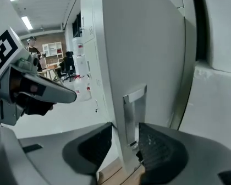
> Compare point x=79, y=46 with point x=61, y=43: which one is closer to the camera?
point x=79, y=46
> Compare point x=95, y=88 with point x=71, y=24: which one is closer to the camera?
point x=95, y=88
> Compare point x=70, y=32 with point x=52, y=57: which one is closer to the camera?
point x=70, y=32
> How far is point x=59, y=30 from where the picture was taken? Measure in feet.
roughly 10.8 feet
